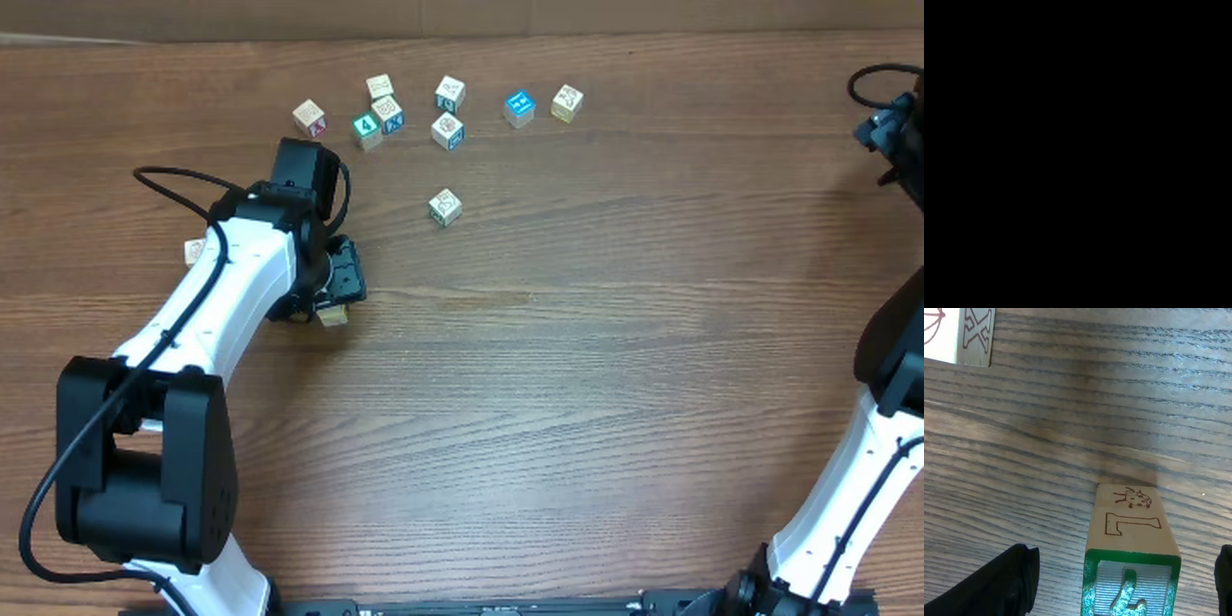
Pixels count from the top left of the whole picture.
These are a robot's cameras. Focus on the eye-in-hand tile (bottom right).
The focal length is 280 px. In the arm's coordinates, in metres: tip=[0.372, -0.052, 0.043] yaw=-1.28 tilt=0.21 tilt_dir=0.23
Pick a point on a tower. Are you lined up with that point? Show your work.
Tower: pixel (1129, 534)
Spot straight below the gripper: (1115, 560)
Error right in the picture: about 0.005 m
Error up in the picture: about 0.009 m
Picture right, in the arm's axes = (cos(yaw), sin(yaw)) = (cos(-1.28), sin(-1.28)) = (0.287, -0.958)
Picture up, in the arm's axes = (-sin(yaw), cos(yaw)) = (0.958, 0.287)
Move = error right * picture right + error up * picture up = 0.005 * (0.287, -0.958) + 0.009 * (0.958, 0.287) = (0.010, -0.002) m
Target = tip + move = (0.372, -0.052) + (0.010, -0.002) = (0.382, -0.054) m
Length of the move = sqrt(0.010^2 + (-0.002)^2) = 0.010 m
Lined up (within 0.02 m)? 0.010 < 0.02, so yes
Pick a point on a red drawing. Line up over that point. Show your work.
Red drawing: pixel (932, 334)
Spot straight below the gripper: (1115, 560)
Error right in the picture: about -0.062 m
Error up in the picture: about 0.074 m
Picture right, in the arm's axes = (cos(yaw), sin(yaw)) = (cos(-1.28), sin(-1.28)) = (0.287, -0.958)
Picture up, in the arm's axes = (-sin(yaw), cos(yaw)) = (0.958, 0.287)
Move = error right * picture right + error up * picture up = -0.062 * (0.287, -0.958) + 0.074 * (0.958, 0.287) = (0.053, 0.081) m
Target = tip + move = (0.372, -0.052) + (0.053, 0.081) = (0.425, 0.029) m
Length of the move = sqrt(0.053^2 + 0.081^2) = 0.097 m
Lined up before moving (within 0.02 m)? 0.097 >= 0.02, so no
